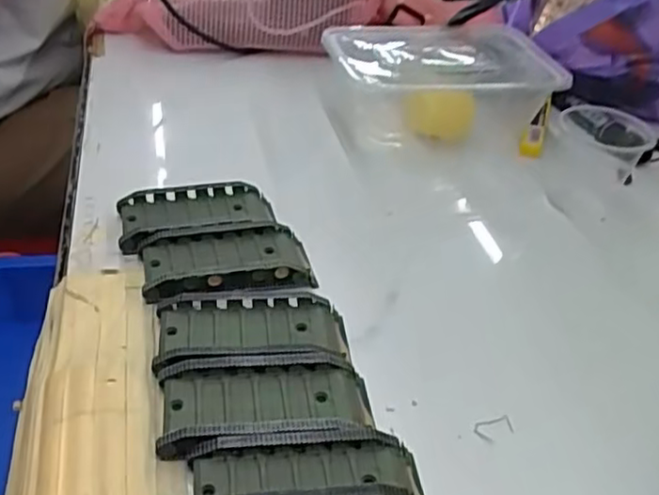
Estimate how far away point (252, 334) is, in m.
0.338
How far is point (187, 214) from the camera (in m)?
0.413
